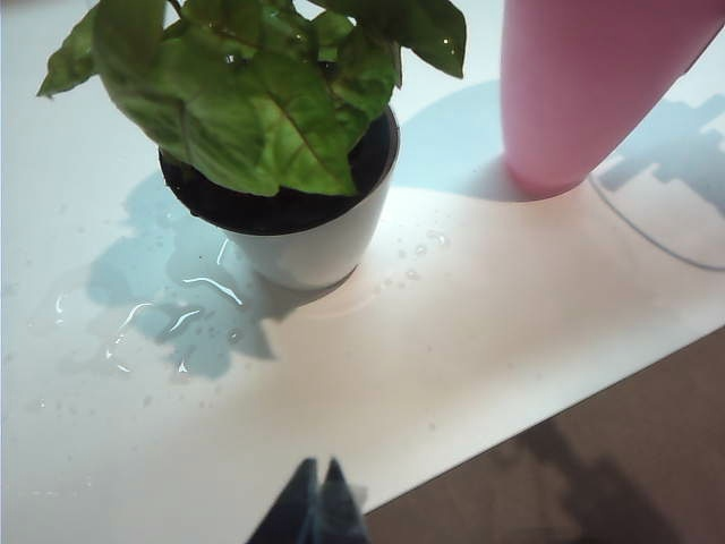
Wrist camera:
Operator: Looking at this photo, is point (305, 136) or point (214, 232) farther from where the picture was taken?
Robot: point (214, 232)
Operator: Would you say point (286, 64) is behind point (640, 190), depth-wise, from the camera's view? True or false?
Robot: false
Operator: How far does point (211, 127) lie from the point of view of this shot?
Robot: approximately 164mm
Operator: Estimate, in the real 3D scene, the distance from point (214, 232) to point (700, 465).
Robot: approximately 395mm
